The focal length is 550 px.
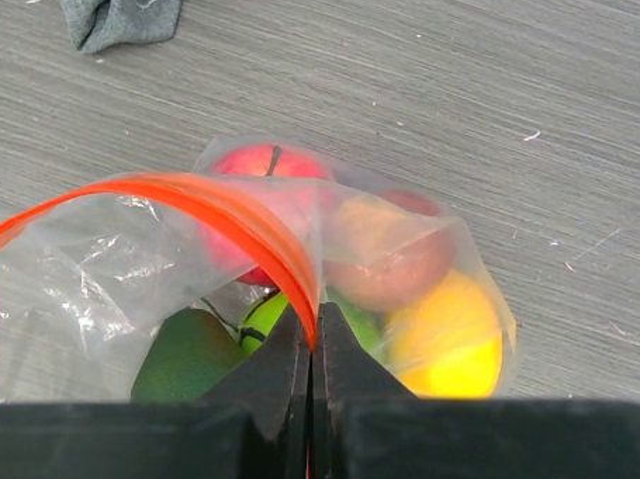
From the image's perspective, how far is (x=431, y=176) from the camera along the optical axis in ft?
1.179

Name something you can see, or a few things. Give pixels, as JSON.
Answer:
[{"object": "zip-top bag", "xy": [75, 284]}, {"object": "red-orange zipper", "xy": [200, 205]}]

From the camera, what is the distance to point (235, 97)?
36.5 centimetres

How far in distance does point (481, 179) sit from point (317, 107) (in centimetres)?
11.7

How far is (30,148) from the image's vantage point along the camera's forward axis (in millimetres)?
358

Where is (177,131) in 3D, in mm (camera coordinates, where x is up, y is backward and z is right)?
(71, -361, -93)

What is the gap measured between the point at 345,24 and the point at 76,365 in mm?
279

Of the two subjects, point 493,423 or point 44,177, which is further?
point 44,177

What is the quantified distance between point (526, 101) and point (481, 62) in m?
0.040

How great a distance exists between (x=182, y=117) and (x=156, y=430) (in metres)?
0.351

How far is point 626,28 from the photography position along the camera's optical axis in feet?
1.239

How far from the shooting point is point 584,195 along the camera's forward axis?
35.9 cm

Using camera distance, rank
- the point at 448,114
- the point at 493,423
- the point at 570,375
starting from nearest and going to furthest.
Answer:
1. the point at 493,423
2. the point at 570,375
3. the point at 448,114

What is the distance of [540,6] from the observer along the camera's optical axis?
0.379 meters

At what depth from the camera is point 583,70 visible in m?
0.372

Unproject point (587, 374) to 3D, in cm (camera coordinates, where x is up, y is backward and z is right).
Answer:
(-8.4, -34.1, 16.7)

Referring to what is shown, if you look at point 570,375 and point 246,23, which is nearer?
point 570,375

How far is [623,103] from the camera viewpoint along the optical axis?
1.211 ft
